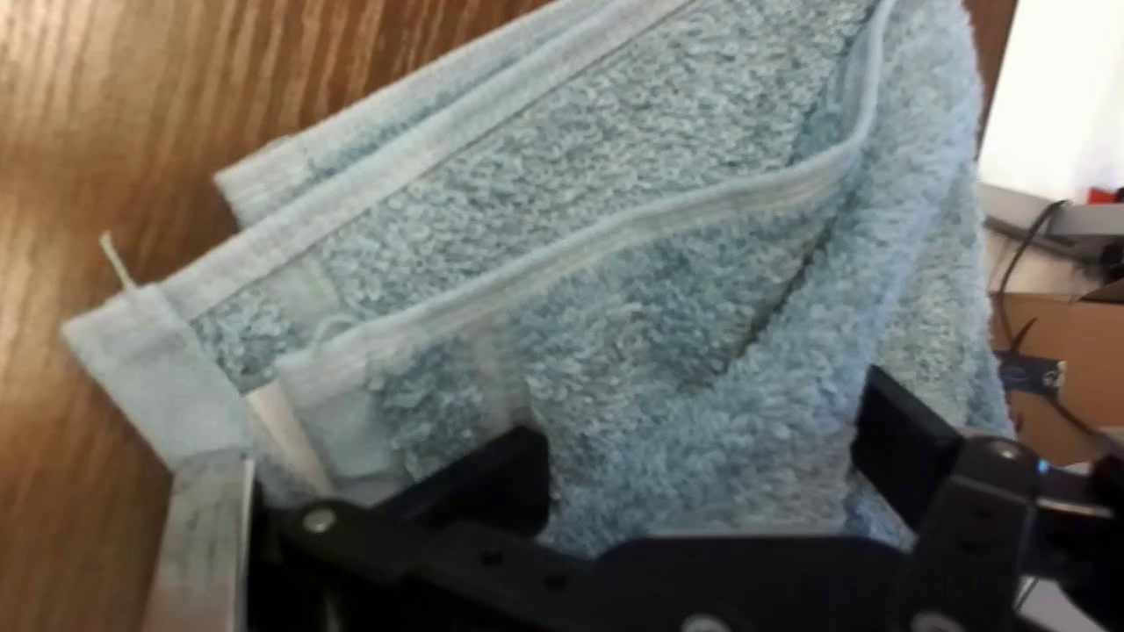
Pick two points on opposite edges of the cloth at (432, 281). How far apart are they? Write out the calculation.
True span ≈ 17.4 cm
Endpoints: (131, 292), (982, 263)
Apparent span = √((982 − 131)² + (292 − 263)²) = 851 px
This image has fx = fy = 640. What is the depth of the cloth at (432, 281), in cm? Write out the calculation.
Depth = focal length × true span ÷ apparent span = 640 × 17.4 ÷ 851 = 13.1 cm
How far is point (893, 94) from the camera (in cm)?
14.0
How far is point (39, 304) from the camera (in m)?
0.106
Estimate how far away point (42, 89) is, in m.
0.102
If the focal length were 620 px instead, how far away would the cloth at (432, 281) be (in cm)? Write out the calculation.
Depth = focal length × true span ÷ apparent span = 620 × 17.4 ÷ 851 = 12.7 cm
